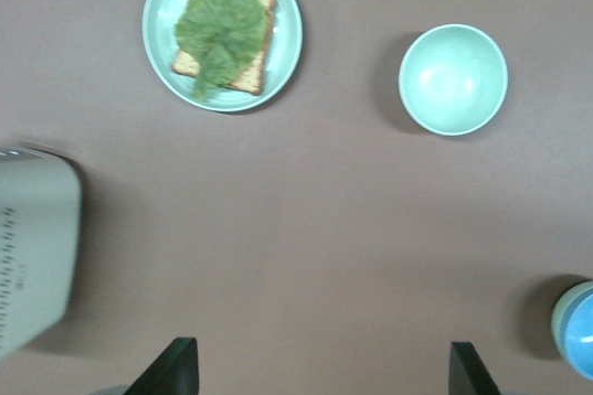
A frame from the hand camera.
**Question:** In a list sorted by increasing x-coordinate, would an object exactly at the image centre come after or before the green bowl @ x=454, y=66?
**Answer:** before

**Question:** If one arm comes in from the left edge of the photo and another from the right, which arm is farther from the green bowl @ x=454, y=66, left or right?
**Answer:** left

